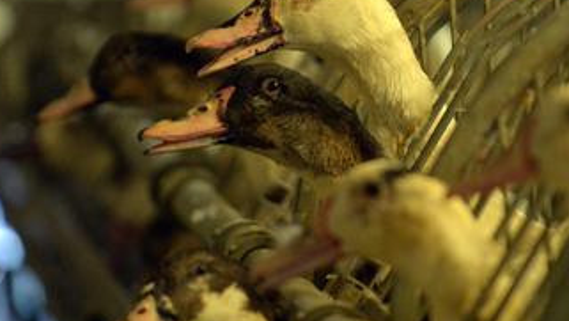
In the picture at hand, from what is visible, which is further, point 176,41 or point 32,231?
point 32,231

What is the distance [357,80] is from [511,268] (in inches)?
45.7

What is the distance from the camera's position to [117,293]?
20.9 feet

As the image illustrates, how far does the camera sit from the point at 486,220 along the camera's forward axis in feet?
14.5

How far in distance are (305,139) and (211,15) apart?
1.95 m

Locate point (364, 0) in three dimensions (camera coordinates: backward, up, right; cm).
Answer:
(-522, 23, 11)

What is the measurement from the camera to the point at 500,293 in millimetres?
4033

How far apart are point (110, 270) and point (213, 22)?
55 centimetres

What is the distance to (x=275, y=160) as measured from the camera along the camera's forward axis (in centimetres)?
489

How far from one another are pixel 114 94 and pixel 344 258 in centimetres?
203

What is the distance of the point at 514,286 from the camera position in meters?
3.96

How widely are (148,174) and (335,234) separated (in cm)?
227

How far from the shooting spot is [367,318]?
174 inches

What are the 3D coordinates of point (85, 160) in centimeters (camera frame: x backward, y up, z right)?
(-784, 0, -42)

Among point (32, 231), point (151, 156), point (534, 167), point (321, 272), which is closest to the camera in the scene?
point (534, 167)

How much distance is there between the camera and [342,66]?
210 inches

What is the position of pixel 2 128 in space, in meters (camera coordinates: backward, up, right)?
(-9.15, 0.08, -0.70)

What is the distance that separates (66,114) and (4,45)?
370 cm

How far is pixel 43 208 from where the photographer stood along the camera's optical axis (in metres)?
7.77

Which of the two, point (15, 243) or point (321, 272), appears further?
point (15, 243)

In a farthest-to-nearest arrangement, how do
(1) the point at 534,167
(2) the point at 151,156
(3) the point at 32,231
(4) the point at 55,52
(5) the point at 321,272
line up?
1. (4) the point at 55,52
2. (3) the point at 32,231
3. (2) the point at 151,156
4. (5) the point at 321,272
5. (1) the point at 534,167

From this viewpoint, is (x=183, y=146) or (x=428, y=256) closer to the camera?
(x=428, y=256)

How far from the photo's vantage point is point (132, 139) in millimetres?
6792
